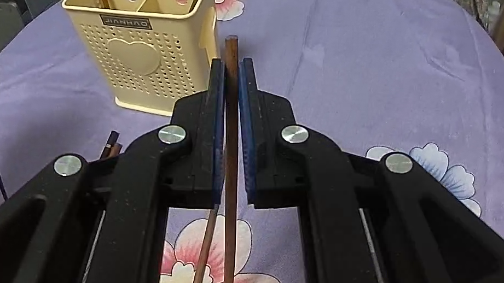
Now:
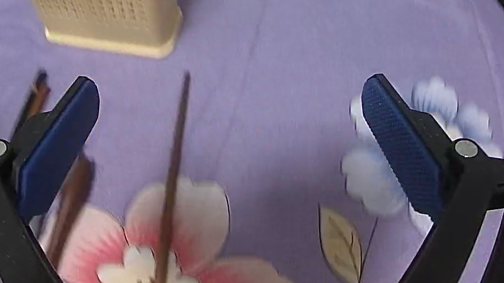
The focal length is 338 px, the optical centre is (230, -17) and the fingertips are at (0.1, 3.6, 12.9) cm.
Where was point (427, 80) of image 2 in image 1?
[423, 145]
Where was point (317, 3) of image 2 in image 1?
[340, 73]
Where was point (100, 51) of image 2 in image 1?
[161, 116]
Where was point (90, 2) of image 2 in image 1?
[153, 85]
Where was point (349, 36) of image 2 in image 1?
[363, 104]
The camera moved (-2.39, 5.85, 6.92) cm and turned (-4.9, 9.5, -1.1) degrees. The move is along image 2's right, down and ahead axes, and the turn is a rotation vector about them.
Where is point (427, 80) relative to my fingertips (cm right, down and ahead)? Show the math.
Same point in image 1: (423, 145)
Lens distortion: too large to triangulate
Estimated depth ≈ 24.8 cm
Right of the camera ≈ 17.1 cm
Down from the camera ≈ 8.4 cm
From the fingertips = (right, down, depth) − fingertips = (17.1, 8.4, 24.8) − (0.1, 3.6, 12.9) = (17.0, 4.8, 11.9) cm
Between the fingers? no
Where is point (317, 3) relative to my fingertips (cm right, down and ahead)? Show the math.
Same point in image 1: (340, 73)
Lens distortion: too large to triangulate
Estimated depth ≈ 33.2 cm
Right of the camera ≈ 8.8 cm
Down from the camera ≈ 2.0 cm
From the fingertips = (right, down, depth) − fingertips = (8.8, 2.0, 33.2) − (0.1, 3.6, 12.9) = (8.7, -1.6, 20.3) cm
Between the fingers? no
